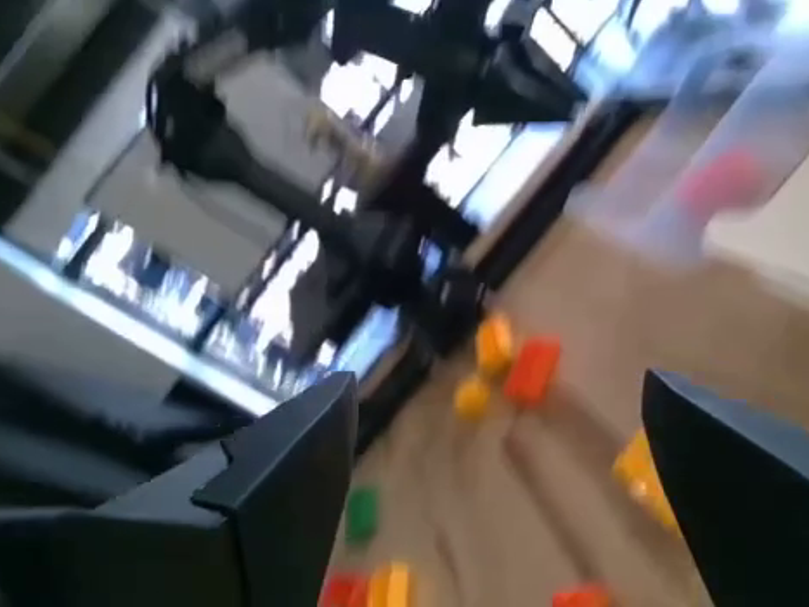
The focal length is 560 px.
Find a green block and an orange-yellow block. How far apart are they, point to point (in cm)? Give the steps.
Green block: pixel (362, 505), depth ≈ 64.3 cm
Orange-yellow block: pixel (494, 335), depth ≈ 63.1 cm
Gap across the image ≈ 24.7 cm
Depth gap = 64.3 - 63.1 = 1.2 cm
Total distance = √(gap across the image² + depth gap²) = √(24.7² + 1.2²) = 24.7 cm
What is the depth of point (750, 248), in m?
0.343
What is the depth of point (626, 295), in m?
0.535
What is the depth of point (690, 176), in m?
0.573
